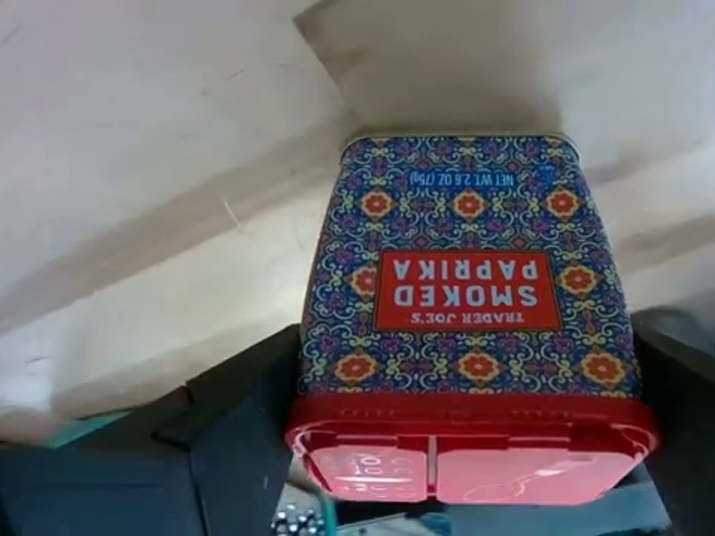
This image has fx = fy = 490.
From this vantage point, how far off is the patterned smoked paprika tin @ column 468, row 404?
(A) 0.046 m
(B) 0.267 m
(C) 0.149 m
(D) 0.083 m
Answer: D
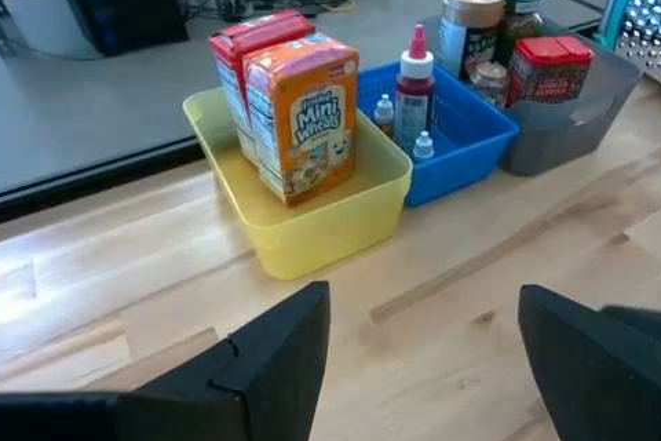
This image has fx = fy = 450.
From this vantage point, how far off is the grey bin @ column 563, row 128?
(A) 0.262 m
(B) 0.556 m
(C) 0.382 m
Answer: C
